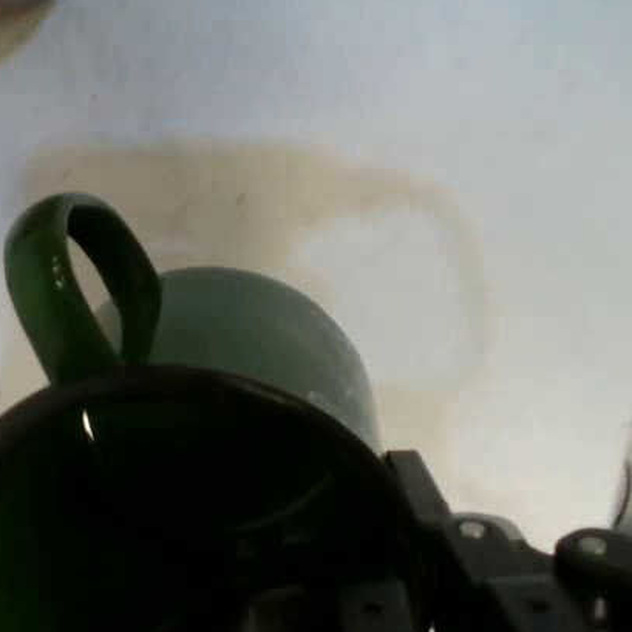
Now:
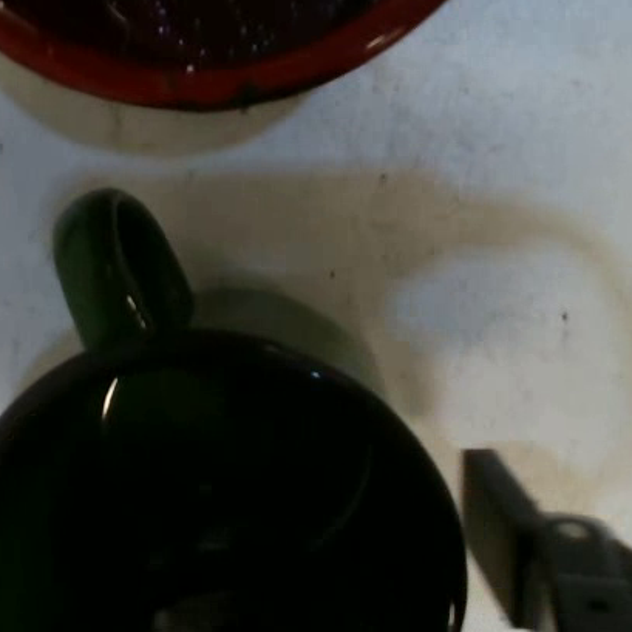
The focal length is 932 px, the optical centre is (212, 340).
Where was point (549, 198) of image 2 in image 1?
[217, 110]
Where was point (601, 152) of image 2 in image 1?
[251, 73]
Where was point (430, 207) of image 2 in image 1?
[131, 119]
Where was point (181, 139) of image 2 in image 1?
out of view
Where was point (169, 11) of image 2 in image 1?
out of view
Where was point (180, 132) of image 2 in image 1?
out of view
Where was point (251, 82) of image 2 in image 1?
out of view
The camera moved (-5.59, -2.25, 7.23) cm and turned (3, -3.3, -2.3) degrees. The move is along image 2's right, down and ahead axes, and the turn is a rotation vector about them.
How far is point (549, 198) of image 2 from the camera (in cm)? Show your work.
Same point in image 1: (217, 110)
Lens distortion: small
Without the rotation = (217, 110) rotated by (-3, 3.3, 2.3) degrees = (279, 162)
Shift in x = 279 - 549 = -270 px
Pixels from centre = 279 - 212 = 67 px
Depth = (focal length * move right - pixels from centre * move ahead) / shift = (932 * (-5.59) - 67 * 7.23) / (-270) = (-5209.88 - 484.41) / (-270) = -5694.29 / (-270) = 21.1 cm
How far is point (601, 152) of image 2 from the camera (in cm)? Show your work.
Same point in image 1: (251, 73)
Lens distortion: small
Without the rotation = (251, 73) rotated by (-3, 3.3, 2.3) degrees = (314, 127)
Shift in x = 314 - 601 = -287 px
Pixels from centre = 314 - 212 = 102 px
Depth = (focal length * move right - pixels from centre * move ahead) / shift = (932 * (-5.59) - 102 * 7.23) / (-287) = (-5209.88 - 737.46) / (-287) = -5947.34 / (-287) = 20.7 cm
